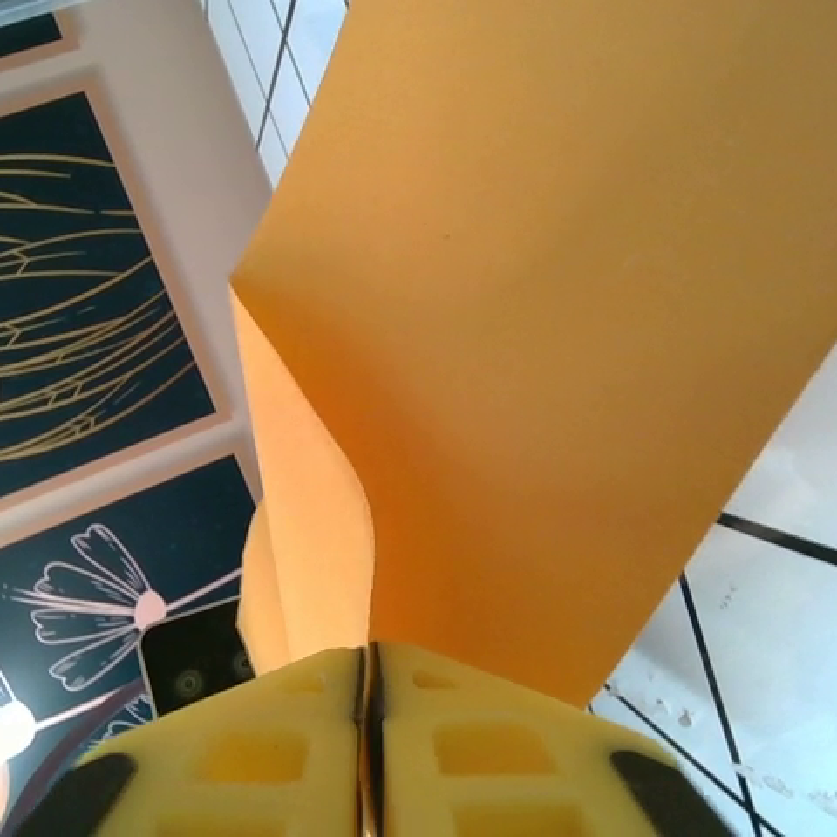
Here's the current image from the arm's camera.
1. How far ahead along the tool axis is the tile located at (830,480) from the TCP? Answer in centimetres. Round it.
about 3 centimetres
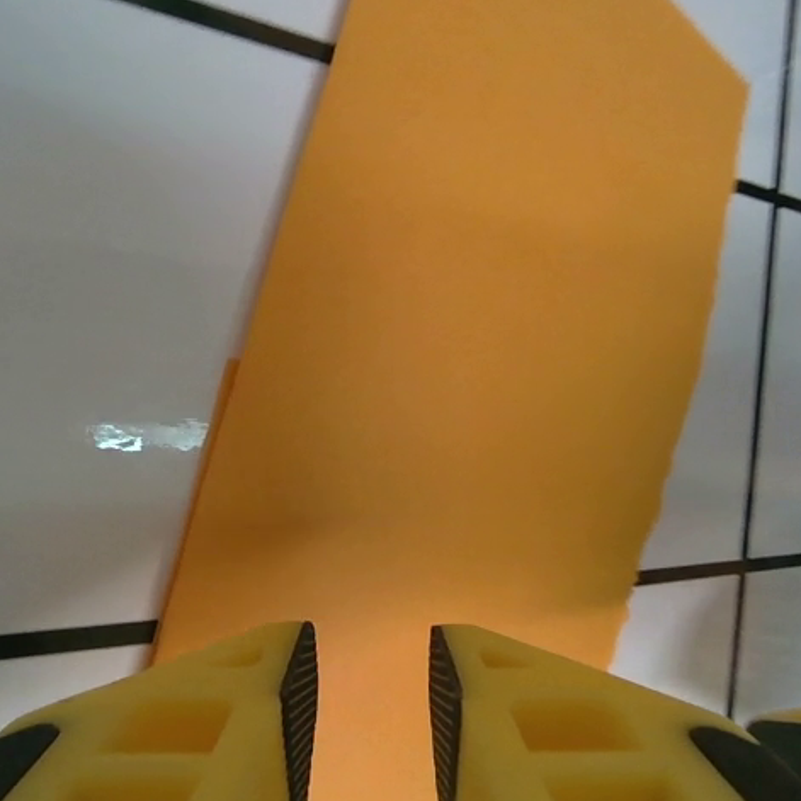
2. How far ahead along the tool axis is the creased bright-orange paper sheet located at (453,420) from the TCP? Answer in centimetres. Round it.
about 5 centimetres
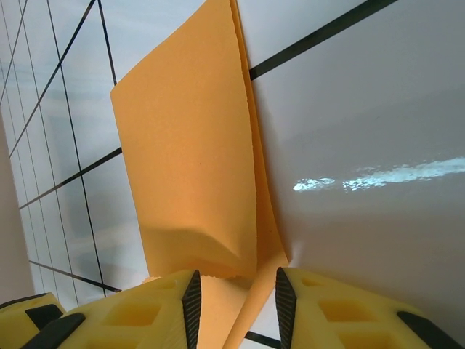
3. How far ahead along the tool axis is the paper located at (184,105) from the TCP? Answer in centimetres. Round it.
about 6 centimetres
